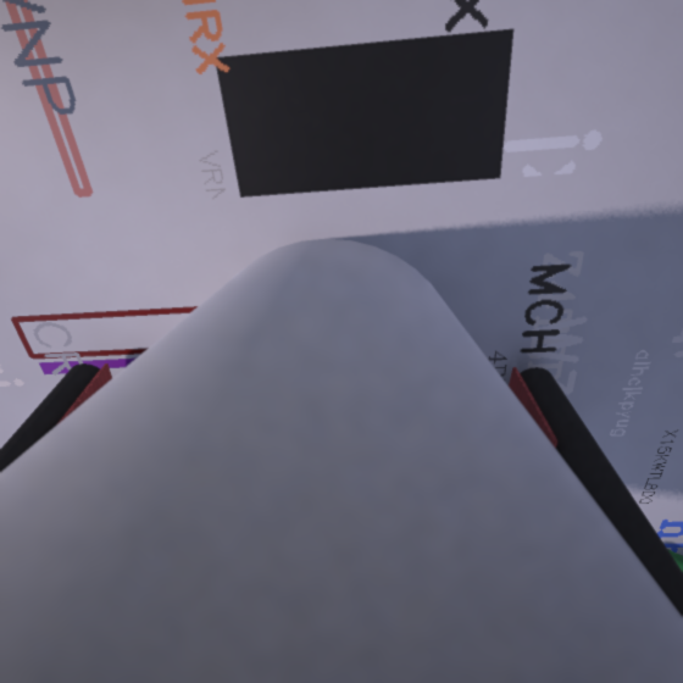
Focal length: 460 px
From the wrist camera view, is pixel 70,73 on the gripper's left side? Reply YES or NO. YES
how far left right up down to get on pixel 137,127
Roughly is fine. Write numbers in words. left by three centimetres, up by six centimetres
Is 4 centimetres more than the distance from the fingertips to the cup? Reply YES or NO. NO
How long is a straight line from the fingertips to pixel 112,262? Roughly is fine. Write numbers in words. five centimetres
In the wrist image, what vertical offset does pixel 70,73 have from the end effector's pointing axis? Roughly is fine. Write numbers in words. up by six centimetres
depth from camera for pixel 137,127
Roughly is fine. Write numbers in words. eight centimetres
